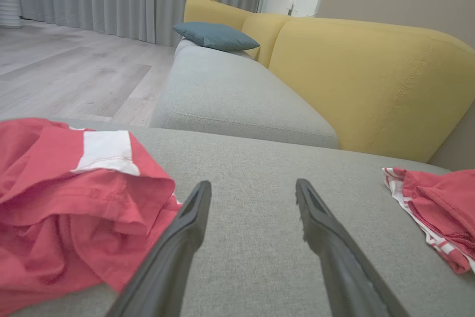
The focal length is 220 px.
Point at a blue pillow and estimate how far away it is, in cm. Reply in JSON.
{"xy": [213, 35], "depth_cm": 141.8}
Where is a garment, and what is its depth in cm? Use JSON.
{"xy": [74, 206], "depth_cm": 12.7}
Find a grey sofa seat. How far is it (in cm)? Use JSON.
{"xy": [223, 97], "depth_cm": 60.7}
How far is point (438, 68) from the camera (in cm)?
52.6
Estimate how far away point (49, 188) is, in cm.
13.5
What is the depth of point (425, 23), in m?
0.800
